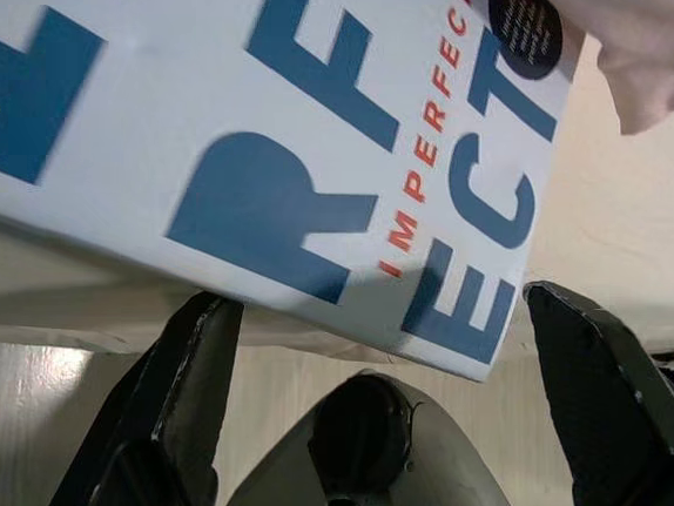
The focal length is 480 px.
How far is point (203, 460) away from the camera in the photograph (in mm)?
81

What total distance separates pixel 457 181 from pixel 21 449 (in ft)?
1.51

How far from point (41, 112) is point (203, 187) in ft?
0.08

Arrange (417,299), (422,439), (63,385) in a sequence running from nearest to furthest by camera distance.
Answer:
(417,299) < (422,439) < (63,385)

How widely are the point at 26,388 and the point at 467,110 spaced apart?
0.46 meters

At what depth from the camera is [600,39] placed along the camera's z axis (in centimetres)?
14.1

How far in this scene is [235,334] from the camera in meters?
0.10

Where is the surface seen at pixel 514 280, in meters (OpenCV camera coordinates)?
(0.052, 0.008, 0.139)

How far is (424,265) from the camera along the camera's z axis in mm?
119

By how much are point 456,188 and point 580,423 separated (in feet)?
0.21

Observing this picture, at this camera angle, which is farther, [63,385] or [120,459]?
[63,385]

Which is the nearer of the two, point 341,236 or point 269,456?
point 341,236

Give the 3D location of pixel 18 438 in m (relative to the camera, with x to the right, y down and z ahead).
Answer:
(-0.272, 0.158, 0.417)

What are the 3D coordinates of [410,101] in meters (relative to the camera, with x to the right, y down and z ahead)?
(0.018, -0.036, 0.114)

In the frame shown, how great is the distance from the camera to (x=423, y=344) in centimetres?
12.0

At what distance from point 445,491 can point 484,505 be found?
0.03 metres

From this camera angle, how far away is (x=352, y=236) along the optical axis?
0.348ft

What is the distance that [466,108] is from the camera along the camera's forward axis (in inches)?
4.89

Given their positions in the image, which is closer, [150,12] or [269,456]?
[150,12]

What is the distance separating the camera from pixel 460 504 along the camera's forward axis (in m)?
0.31

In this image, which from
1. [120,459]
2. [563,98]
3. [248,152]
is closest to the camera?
[120,459]

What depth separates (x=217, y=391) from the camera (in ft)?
0.30
